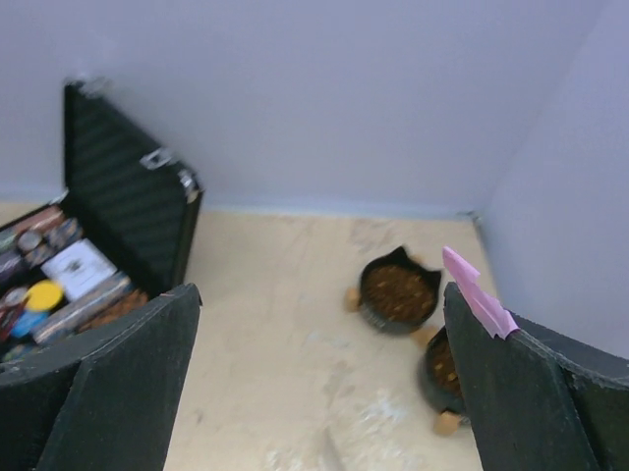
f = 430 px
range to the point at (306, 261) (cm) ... 73.7
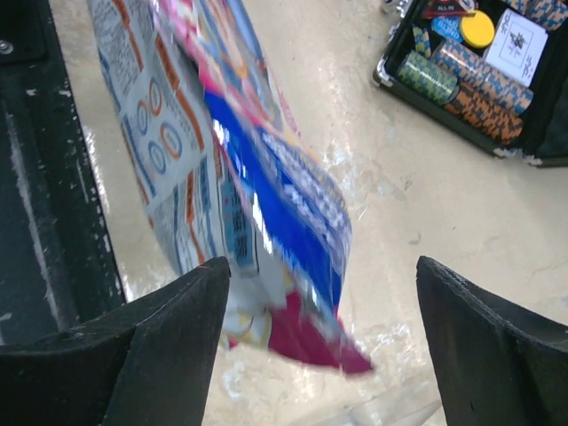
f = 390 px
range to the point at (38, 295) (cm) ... 40.7
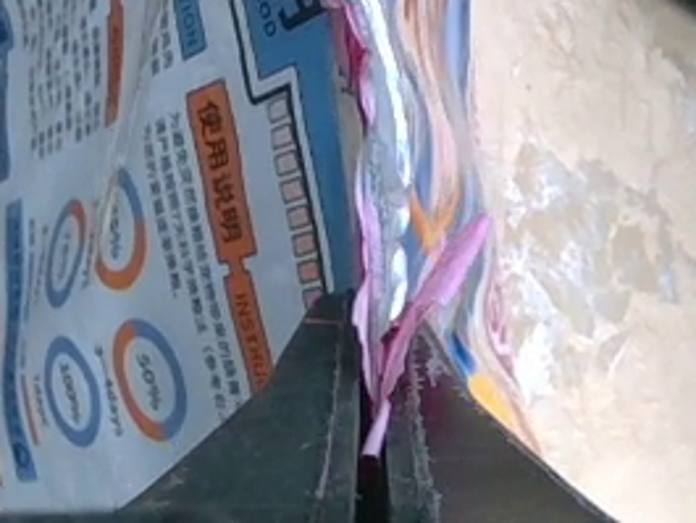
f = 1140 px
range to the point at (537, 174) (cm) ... 46.2
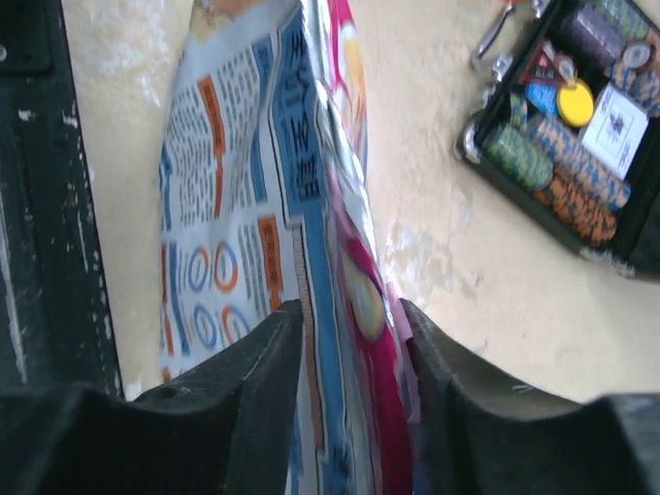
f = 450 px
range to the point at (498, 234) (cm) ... 47.4
